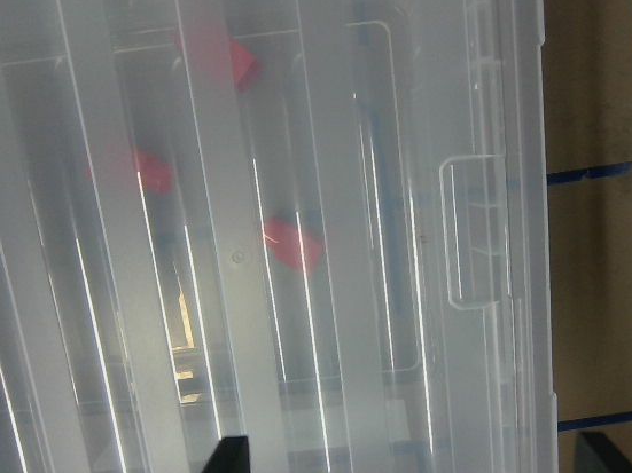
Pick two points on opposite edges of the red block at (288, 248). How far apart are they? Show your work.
Actual span ≈ 2.6 cm
Endpoints: (282, 261), (298, 229)
Span in pixels = sqrt((298 - 282)^2 + (261 - 229)^2) = 36 px
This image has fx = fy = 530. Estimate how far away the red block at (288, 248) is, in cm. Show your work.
Depth = focal length * actual span / span in pixels = 530 * 2.6 / 36 = 38.3 cm
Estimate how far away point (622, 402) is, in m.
0.510
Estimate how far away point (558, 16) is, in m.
0.442
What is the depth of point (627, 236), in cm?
47.9
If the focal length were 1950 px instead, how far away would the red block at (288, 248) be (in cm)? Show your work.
Depth = focal length * actual span / span in pixels = 1950 * 2.6 / 36 = 140.8 cm
